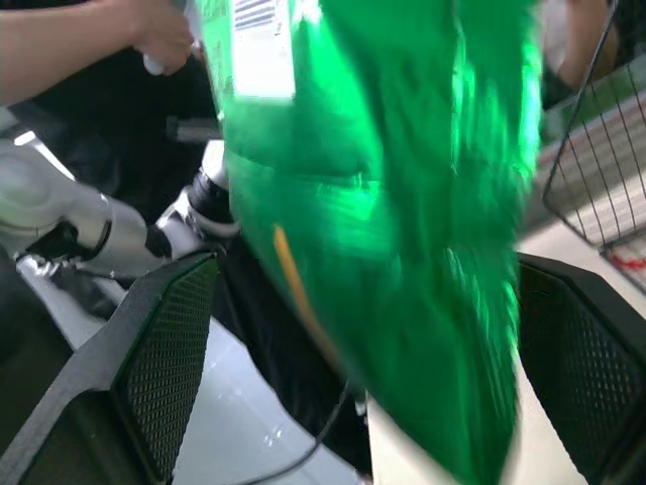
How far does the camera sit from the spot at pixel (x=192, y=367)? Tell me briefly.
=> 3.2 inches.
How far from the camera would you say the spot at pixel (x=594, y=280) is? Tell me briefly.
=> I'd say 2.9 inches.
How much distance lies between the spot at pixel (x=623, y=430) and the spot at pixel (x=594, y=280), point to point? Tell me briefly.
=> The distance is about 1.0 inches.
